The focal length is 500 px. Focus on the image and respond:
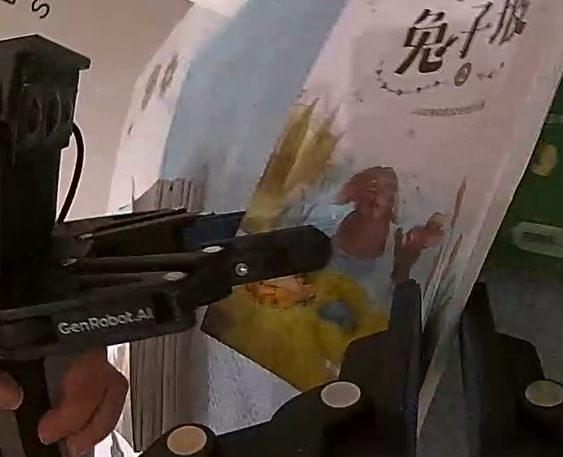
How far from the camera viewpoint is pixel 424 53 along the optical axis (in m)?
0.191

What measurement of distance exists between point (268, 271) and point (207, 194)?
0.227m

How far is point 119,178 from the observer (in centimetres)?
86.6

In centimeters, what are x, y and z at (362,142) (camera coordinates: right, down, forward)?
(3.4, -3.6, 20.7)

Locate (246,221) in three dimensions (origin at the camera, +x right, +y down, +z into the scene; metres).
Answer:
(-0.017, -0.003, 0.243)

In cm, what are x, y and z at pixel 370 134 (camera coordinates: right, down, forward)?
(3.7, -4.0, 20.5)

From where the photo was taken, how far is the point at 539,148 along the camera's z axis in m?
0.150

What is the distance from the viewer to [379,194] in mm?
193

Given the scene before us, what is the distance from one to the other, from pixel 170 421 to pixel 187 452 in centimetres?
34.7

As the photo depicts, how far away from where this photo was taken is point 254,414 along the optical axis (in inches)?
11.45

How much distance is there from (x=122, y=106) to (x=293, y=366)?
1775 millimetres

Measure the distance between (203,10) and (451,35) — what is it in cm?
56.7

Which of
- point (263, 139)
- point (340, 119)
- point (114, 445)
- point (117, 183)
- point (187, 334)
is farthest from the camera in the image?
point (117, 183)

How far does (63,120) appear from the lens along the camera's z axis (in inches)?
8.39

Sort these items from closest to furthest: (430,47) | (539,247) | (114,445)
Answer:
(539,247), (430,47), (114,445)

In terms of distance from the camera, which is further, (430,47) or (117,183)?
(117,183)

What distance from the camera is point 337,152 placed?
0.217 m

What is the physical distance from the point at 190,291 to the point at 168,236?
0.274ft

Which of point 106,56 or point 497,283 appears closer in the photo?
point 497,283

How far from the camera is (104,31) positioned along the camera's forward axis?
1786mm

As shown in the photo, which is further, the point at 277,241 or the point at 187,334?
the point at 187,334

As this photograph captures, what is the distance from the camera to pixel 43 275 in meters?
0.170
